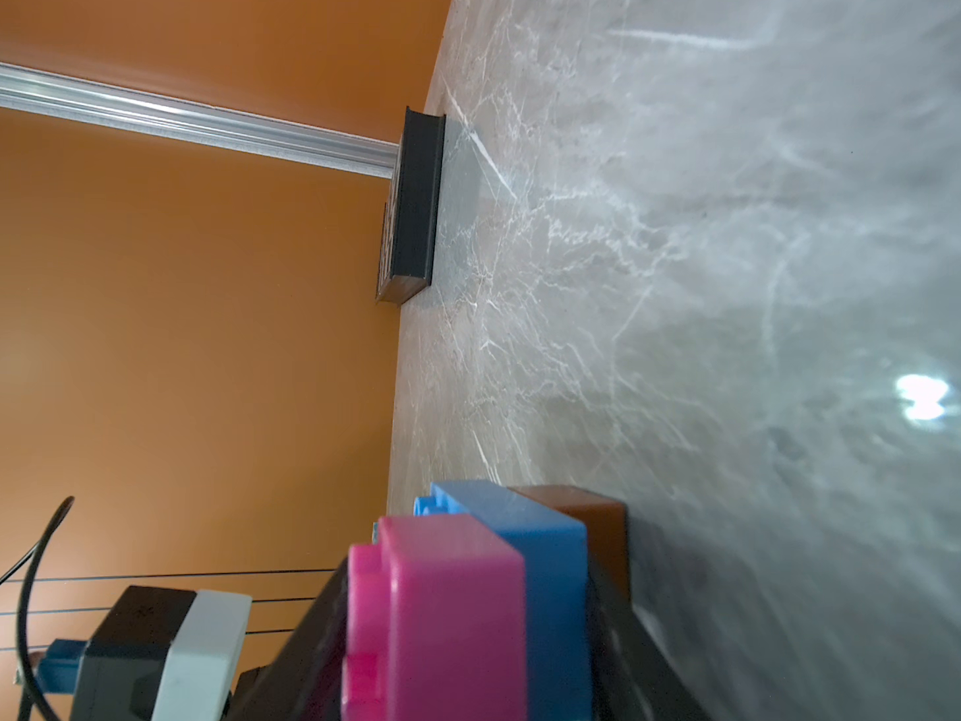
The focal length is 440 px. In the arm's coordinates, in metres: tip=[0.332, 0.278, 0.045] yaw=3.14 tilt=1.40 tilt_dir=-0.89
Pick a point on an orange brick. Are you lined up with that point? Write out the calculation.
Orange brick: pixel (608, 541)
Spot straight below the gripper: (610, 575)
Error right in the image ≈ 0.002 m
Error up in the image ≈ 0.007 m
Image right, in the arm's axes = (cos(yaw), sin(yaw)) = (cos(3.14), sin(3.14)) = (-1.000, 0.002)
Image up, in the arm's axes = (-sin(yaw), cos(yaw)) = (-0.002, -1.000)
Move = error right × image right + error up × image up = 0.002 × (-1.000, 0.002) + 0.007 × (-0.002, -1.000) = (-0.002, -0.007) m
Goal = tip + move = (0.332, 0.278) + (-0.002, -0.007) = (0.330, 0.271) m
Length of the move = √((-0.002)² + (-0.007)²) = 0.007 m
Lined up (within 0.02 m)? 0.007 < 0.02, so yes
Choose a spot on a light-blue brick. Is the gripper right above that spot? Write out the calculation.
Light-blue brick: pixel (543, 556)
Spot straight below the gripper: (610, 575)
Error right in the image ≈ 0.019 m, after correcting for the viewing angle (in raw pixels, the point is left of the landing spot)
Error up in the image ≈ 0.004 m
Image right, in the arm's axes = (cos(yaw), sin(yaw)) = (cos(3.14), sin(3.14)) = (-1.000, 0.002)
Image up, in the arm's axes = (-sin(yaw), cos(yaw)) = (-0.002, -1.000)
Move = error right × image right + error up × image up = 0.019 × (-1.000, 0.002) + 0.004 × (-0.002, -1.000) = (-0.019, -0.004) m
Goal = tip + move = (0.332, 0.278) + (-0.019, -0.004) = (0.313, 0.274) m
Length of the move = √((-0.019)² + (-0.004)²) = 0.019 m
Lined up (within 0.02 m)? 0.019 < 0.02, so yes
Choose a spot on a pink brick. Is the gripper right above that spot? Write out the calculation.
Pink brick: pixel (441, 623)
Spot straight below the gripper: (610, 575)
Error right in the image ≈ 0.032 m, after correcting for the viewing angle (in raw pixels, the point is left of the landing spot)
Error up in the image ≈ -0.003 m
Image right, in the arm's axes = (cos(yaw), sin(yaw)) = (cos(3.14), sin(3.14)) = (-1.000, 0.002)
Image up, in the arm's axes = (-sin(yaw), cos(yaw)) = (-0.002, -1.000)
Move = error right × image right + error up × image up = 0.032 × (-1.000, 0.002) + (-0.003) × (-0.002, -1.000) = (-0.032, 0.003) m
Goal = tip + move = (0.332, 0.278) + (-0.032, 0.003) = (0.300, 0.281) m
Length of the move = √((-0.032)² + 0.003²) = 0.032 m
Lined up (within 0.02 m)? 0.032 ≥ 0.02, so no
